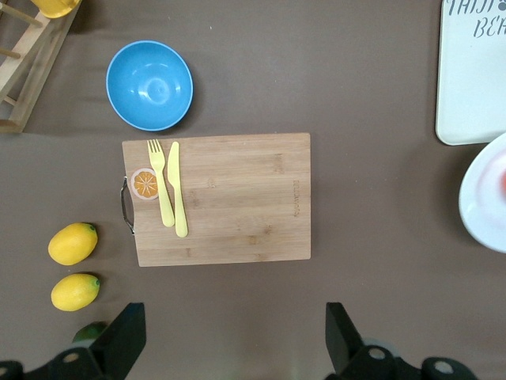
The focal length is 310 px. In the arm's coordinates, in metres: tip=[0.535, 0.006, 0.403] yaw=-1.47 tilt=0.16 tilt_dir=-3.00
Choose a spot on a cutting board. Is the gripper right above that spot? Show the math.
Cutting board: pixel (247, 184)
Spot straight below the gripper: (247, 173)
Offset right in the picture ≈ -0.002 m
Offset up in the picture ≈ -0.019 m
Picture right, in the arm's axes = (cos(yaw), sin(yaw)) = (cos(-1.47), sin(-1.47)) = (0.101, -0.995)
Picture up, in the arm's axes = (-sin(yaw), cos(yaw)) = (0.995, 0.101)
Move = offset right · picture right + offset up · picture up = -0.002 · (0.101, -0.995) + (-0.019) · (0.995, 0.101) = (-0.019, 0.000) m
New position = tip + move = (0.535, 0.006) + (-0.019, 0.000) = (0.516, 0.006) m
Distance to move = √((-0.019)² + 0.000²) = 0.019 m
Lined up (within 0.02 m)? 0.019 < 0.02, so yes
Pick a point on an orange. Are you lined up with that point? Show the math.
Orange: pixel (145, 188)
Spot straight below the gripper: (247, 173)
Offset right in the picture ≈ -0.183 m
Offset up in the picture ≈ -0.021 m
Picture right, in the arm's axes = (cos(yaw), sin(yaw)) = (cos(-1.47), sin(-1.47)) = (0.101, -0.995)
Picture up, in the arm's axes = (-sin(yaw), cos(yaw)) = (0.995, 0.101)
Move = offset right · picture right + offset up · picture up = -0.183 · (0.101, -0.995) + (-0.021) · (0.995, 0.101) = (-0.039, 0.180) m
New position = tip + move = (0.535, 0.006) + (-0.039, 0.180) = (0.496, 0.186) m
Distance to move = √((-0.039)² + 0.180²) = 0.184 m
Lined up (within 0.02 m)? 0.184 ≥ 0.02, so no
